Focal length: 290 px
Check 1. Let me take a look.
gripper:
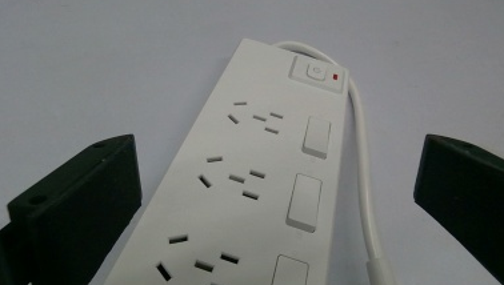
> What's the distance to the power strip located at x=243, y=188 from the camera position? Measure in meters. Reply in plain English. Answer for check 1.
0.14m, roughly.
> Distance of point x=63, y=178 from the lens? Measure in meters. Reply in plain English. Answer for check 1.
About 0.07m.
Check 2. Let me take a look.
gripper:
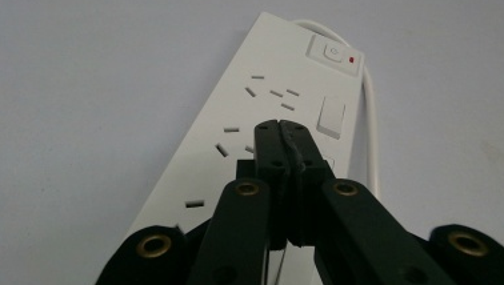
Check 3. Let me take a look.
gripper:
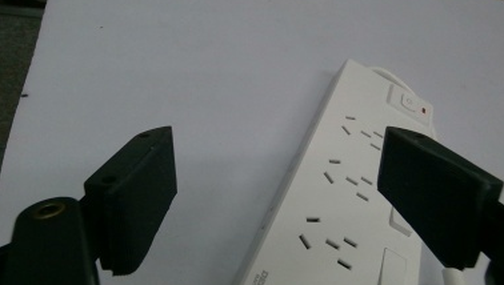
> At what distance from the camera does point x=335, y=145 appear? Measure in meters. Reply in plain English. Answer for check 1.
Estimated at 0.17m.
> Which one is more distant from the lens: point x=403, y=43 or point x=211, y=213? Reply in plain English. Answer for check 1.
The more distant is point x=403, y=43.
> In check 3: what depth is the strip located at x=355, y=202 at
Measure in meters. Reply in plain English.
Its depth is about 0.17m.
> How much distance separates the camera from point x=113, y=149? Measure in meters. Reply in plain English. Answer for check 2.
About 0.16m.
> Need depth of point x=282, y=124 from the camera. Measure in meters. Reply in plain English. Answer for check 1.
Somewhere near 0.17m.
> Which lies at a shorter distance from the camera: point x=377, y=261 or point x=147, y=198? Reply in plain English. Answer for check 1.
That would be point x=377, y=261.
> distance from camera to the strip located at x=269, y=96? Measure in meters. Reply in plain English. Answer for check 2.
The strip located at x=269, y=96 sits about 0.17m away.
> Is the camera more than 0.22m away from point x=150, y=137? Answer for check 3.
No
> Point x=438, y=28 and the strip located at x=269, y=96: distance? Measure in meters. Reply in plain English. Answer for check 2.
Approximately 0.26m.
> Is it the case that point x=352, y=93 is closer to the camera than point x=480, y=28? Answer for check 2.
Yes
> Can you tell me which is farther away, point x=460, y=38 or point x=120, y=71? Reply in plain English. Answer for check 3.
Looks like point x=460, y=38.
